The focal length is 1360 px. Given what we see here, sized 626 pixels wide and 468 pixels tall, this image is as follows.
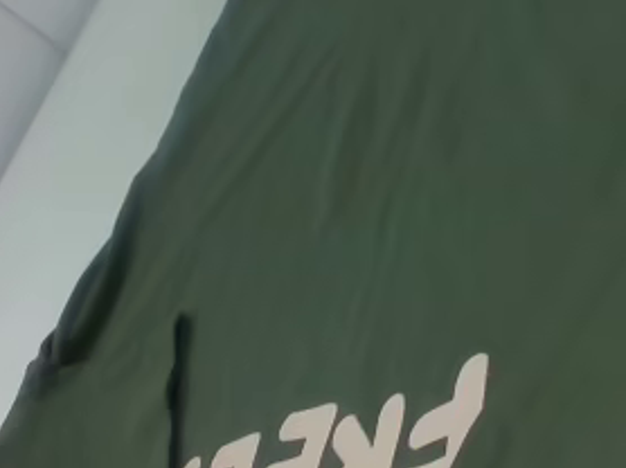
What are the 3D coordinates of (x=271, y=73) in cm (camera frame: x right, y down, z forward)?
(-2.3, -8.7, 73.5)

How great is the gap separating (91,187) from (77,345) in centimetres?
21.4

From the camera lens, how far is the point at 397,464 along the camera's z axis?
41.4 cm

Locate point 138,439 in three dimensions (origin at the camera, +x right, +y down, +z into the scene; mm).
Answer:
(-73, 86, 577)

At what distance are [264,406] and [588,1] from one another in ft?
0.624

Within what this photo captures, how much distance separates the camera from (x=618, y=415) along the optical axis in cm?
34.8

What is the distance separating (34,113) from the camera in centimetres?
119.2

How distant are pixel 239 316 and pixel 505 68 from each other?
15.5 centimetres

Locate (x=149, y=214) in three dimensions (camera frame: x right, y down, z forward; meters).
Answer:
(-0.089, -0.010, 0.744)

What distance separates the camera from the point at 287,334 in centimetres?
52.9

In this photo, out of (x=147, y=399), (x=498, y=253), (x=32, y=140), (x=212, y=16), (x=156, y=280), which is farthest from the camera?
(x=32, y=140)

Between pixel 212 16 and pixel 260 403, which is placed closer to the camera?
pixel 260 403

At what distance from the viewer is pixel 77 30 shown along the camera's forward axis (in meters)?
1.242

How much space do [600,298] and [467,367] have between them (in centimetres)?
5.2

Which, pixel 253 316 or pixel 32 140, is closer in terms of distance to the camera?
pixel 253 316

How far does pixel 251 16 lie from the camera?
2.714 feet

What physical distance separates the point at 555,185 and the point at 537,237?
2.2 cm

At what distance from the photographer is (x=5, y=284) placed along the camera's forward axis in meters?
0.928

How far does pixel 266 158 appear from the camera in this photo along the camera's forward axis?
0.664 metres

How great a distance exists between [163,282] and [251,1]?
247mm

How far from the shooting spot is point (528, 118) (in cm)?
47.5

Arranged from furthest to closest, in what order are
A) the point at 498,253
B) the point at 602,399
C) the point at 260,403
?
the point at 260,403 → the point at 498,253 → the point at 602,399

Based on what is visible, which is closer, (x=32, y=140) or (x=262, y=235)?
(x=262, y=235)
